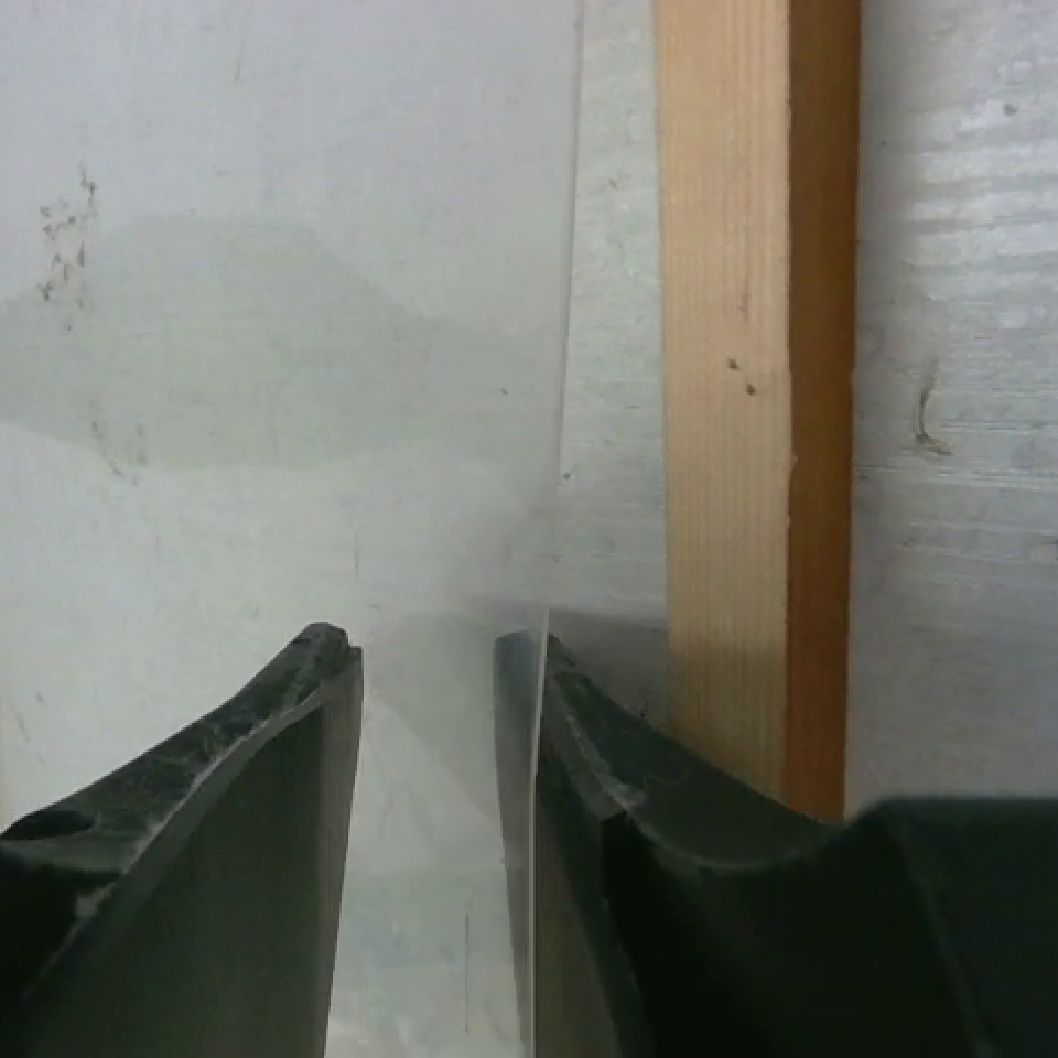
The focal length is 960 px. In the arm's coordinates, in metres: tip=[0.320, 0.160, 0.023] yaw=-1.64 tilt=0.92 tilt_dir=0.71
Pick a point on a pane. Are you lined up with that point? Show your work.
Pane: pixel (208, 208)
Where the gripper would land if it went straight down: (485, 619)
Error right in the image ≈ -0.069 m
Error up in the image ≈ 0.067 m
Image right, in the arm's axes = (cos(yaw), sin(yaw)) = (cos(-1.64), sin(-1.64)) = (-0.069, -0.998)
Image up, in the arm's axes = (-sin(yaw), cos(yaw)) = (0.998, -0.069)
Move = error right × image right + error up × image up = -0.069 × (-0.069, -0.998) + 0.067 × (0.998, -0.069) = (0.072, 0.064) m
Target = tip + move = (0.320, 0.160) + (0.072, 0.064) = (0.392, 0.224) m
Distance to move = √(0.072² + 0.064²) = 0.096 m
Lined up (within 0.02 m)? 0.096 ≥ 0.02, so no
